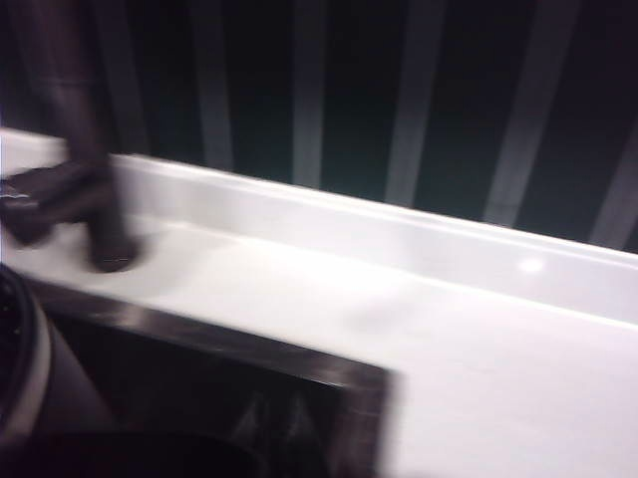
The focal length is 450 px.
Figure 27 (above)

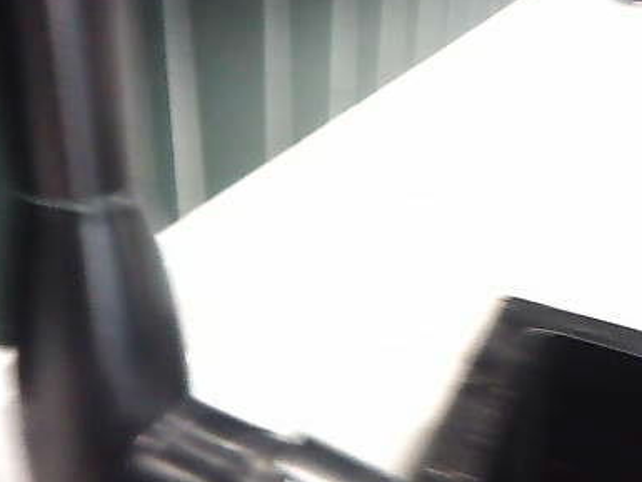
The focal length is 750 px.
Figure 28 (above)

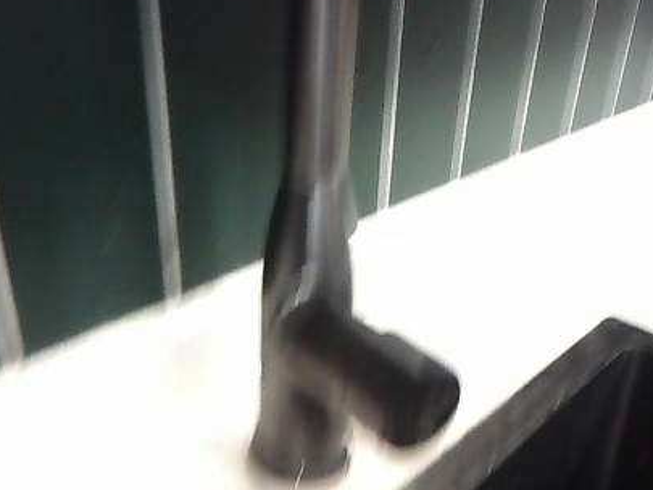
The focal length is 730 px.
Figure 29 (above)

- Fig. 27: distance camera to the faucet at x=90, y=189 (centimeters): 30.3
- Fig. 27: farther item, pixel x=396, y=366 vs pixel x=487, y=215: pixel x=487, y=215
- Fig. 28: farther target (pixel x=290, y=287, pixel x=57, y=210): pixel x=290, y=287
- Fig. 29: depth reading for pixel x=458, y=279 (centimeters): 50.7
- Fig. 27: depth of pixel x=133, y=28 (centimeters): 34.2
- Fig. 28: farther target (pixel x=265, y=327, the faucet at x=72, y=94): pixel x=265, y=327
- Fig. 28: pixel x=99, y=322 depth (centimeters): 15.7
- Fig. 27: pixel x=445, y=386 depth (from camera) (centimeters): 28.8
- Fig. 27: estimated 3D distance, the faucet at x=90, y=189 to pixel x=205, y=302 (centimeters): 10.9
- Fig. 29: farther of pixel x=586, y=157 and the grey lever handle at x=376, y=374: pixel x=586, y=157
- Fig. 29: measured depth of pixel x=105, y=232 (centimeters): 31.5
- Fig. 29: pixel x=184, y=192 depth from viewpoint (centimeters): 33.8
